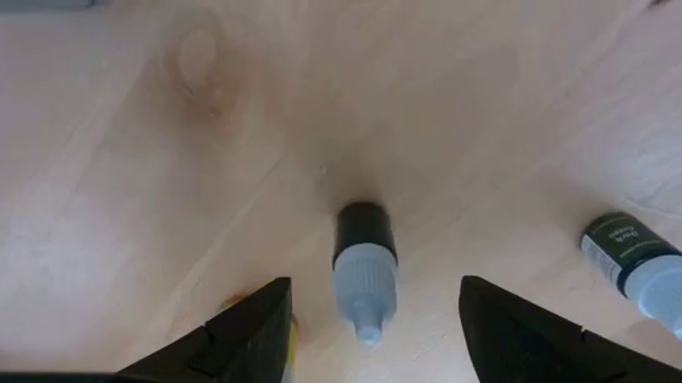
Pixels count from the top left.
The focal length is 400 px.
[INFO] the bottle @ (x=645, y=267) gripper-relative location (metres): 0.076 to the right, then 0.008 up, then 0.000 back
